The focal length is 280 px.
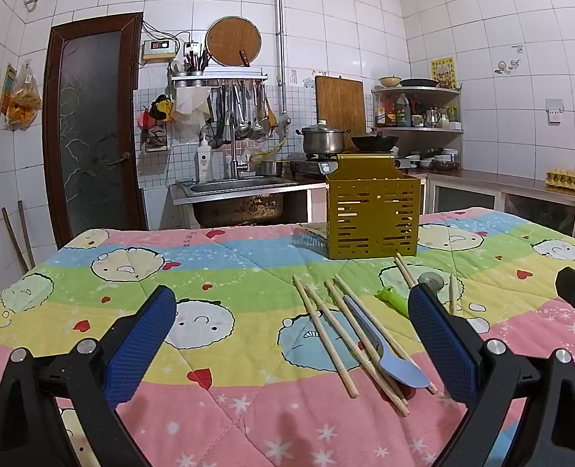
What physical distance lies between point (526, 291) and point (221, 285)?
1.364 feet

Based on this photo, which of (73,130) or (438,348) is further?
(73,130)

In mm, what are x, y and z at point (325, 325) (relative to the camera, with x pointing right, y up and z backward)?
(39, -96, -281)

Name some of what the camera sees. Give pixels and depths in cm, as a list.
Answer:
- quilted cloth (245, 421): 17.0 cm
- yellow slotted caddy (373, 214): 42.9 cm
- blue spoon (387, 359): 21.0 cm

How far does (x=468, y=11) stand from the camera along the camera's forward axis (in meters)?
1.354

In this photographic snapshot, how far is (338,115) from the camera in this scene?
1.898 m

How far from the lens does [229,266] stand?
42.9 centimetres

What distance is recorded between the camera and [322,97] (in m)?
1.814

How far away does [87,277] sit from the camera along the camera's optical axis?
0.357 meters

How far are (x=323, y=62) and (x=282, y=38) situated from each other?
36.0 cm

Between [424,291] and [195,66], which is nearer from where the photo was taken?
[424,291]

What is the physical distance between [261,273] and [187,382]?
220 millimetres

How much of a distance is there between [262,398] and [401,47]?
2.808 metres

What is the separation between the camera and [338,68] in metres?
1.833

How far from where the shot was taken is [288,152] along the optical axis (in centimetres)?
181.0

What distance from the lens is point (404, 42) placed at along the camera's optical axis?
79.98 inches

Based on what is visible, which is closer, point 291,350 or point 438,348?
point 438,348

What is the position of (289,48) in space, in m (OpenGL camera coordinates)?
(0.013, 1.264, -1.638)
